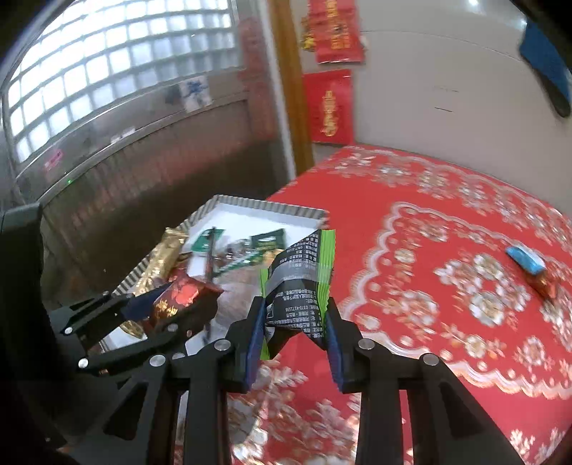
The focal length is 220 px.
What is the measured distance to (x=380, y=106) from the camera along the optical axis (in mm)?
526

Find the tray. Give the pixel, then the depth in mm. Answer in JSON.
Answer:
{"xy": [279, 207], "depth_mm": 339}

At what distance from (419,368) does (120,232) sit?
0.533 meters

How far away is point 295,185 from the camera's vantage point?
18.03 inches

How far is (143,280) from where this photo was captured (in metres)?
0.251

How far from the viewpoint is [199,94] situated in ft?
1.322

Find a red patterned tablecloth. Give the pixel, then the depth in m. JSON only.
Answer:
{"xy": [429, 286], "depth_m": 0.229}

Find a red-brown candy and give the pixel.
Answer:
[545, 284]

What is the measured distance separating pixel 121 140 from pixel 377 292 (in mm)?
520

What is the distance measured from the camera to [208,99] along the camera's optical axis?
1.406ft

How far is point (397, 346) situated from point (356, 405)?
0.071 m

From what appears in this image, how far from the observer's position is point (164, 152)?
40.5cm

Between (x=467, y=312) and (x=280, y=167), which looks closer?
(x=467, y=312)

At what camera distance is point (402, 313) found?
8.35 inches

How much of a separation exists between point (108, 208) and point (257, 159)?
461mm

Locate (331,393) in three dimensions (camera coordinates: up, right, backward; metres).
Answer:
(-0.133, 0.036, -0.165)

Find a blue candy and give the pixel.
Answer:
(526, 259)

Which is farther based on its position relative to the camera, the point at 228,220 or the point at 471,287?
the point at 228,220

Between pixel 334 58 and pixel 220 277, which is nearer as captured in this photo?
pixel 220 277

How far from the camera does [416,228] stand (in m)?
0.308

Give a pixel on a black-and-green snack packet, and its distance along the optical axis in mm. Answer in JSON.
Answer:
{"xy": [300, 282], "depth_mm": 106}

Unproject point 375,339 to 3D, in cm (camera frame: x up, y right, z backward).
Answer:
(-9.4, 8.4, -19.6)
